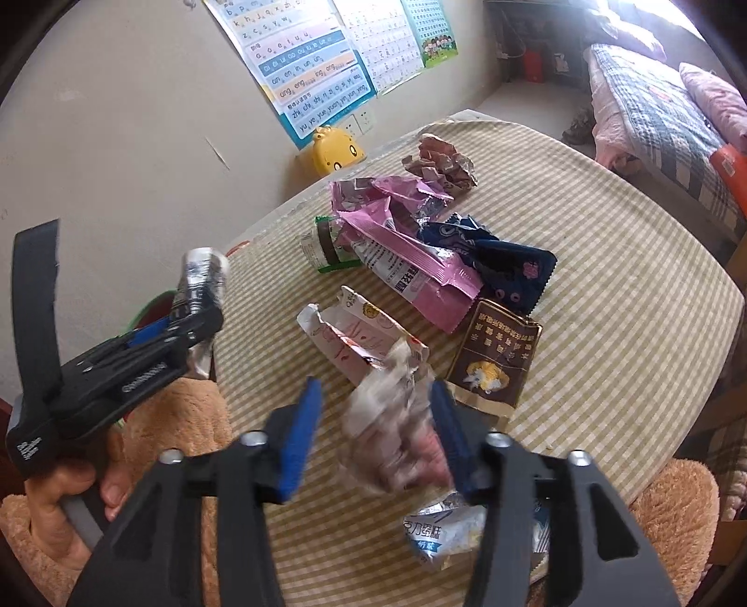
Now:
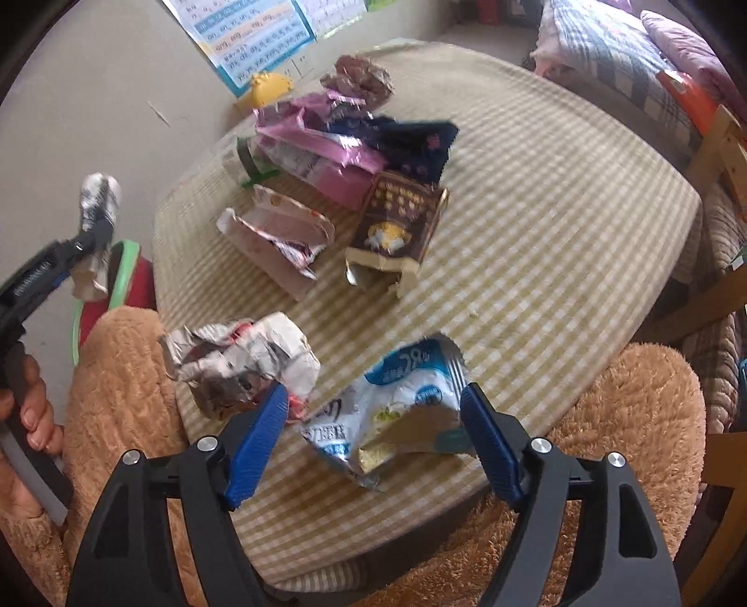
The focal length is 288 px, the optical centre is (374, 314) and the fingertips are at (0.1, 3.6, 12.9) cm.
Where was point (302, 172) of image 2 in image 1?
[397, 284]
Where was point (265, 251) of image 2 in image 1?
[352, 361]
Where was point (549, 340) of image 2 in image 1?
[606, 468]
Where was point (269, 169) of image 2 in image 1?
[348, 258]
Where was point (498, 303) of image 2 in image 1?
[570, 436]
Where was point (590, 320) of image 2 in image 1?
[641, 449]
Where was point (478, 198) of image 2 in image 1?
[562, 328]
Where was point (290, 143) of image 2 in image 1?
[384, 247]
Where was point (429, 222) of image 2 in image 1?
[525, 365]
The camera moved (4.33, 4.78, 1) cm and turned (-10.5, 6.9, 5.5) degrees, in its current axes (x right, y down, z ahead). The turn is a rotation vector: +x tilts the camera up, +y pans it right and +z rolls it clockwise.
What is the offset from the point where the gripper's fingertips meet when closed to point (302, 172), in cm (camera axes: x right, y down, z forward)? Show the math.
Same point in image 1: (397, 284)
Lens distortion: too large to triangulate
Estimated depth ≈ 19.8 cm
Right of the camera ≈ -5.5 cm
Down from the camera ≈ -10.9 cm
From the fingertips = (right, down, depth) − fingertips = (-5.5, -10.9, 19.8) − (0.1, 3.6, 12.9) = (-5.6, -14.5, 6.9) cm
Would the fingertips close on that exact spot? no
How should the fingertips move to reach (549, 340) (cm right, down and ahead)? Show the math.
Same point in image 1: (606, 468)
Lens distortion: too large to triangulate
Estimated depth ≈ 14.6 cm
Right of the camera ≈ 10.3 cm
Down from the camera ≈ 1.5 cm
From the fingertips = (right, down, depth) − fingertips = (10.3, 1.5, 14.6) − (0.1, 3.6, 12.9) = (10.2, -2.1, 1.7) cm
Would the fingertips close on that exact spot? no
